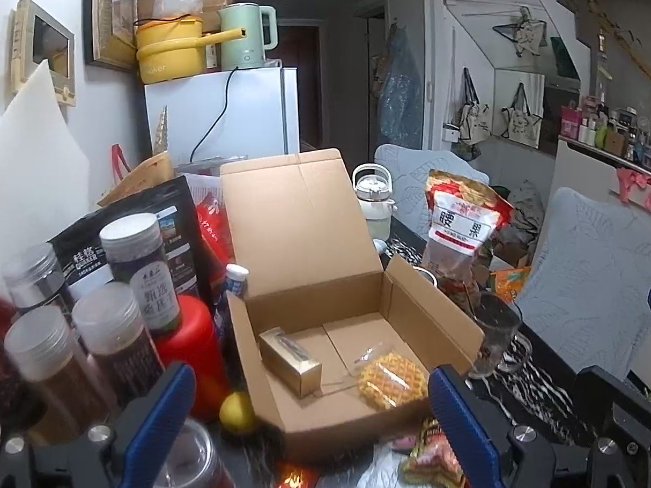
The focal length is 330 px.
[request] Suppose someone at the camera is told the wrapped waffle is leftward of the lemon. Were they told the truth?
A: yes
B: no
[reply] B
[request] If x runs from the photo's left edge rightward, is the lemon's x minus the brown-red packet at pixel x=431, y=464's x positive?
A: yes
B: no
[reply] B
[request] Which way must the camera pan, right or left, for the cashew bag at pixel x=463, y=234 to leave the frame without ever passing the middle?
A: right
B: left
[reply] B
